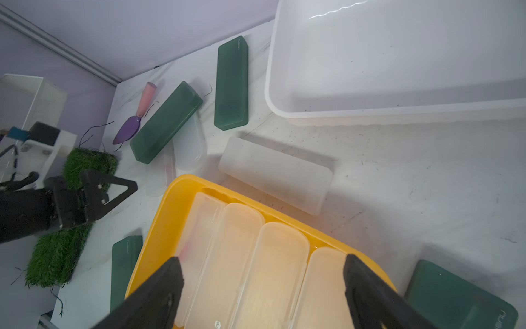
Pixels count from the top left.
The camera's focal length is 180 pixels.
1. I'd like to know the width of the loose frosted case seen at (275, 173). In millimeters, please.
Looks like 65 mm.
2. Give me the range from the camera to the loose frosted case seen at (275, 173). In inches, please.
Around 11.6 in.
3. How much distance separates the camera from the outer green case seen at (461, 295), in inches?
I'd estimate 7.1 in.
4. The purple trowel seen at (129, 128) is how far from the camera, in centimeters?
The camera is 55.8 cm from the purple trowel seen at (129, 128).
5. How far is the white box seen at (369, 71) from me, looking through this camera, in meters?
It's about 0.293 m away.
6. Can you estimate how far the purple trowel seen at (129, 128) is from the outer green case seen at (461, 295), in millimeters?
About 734 mm.
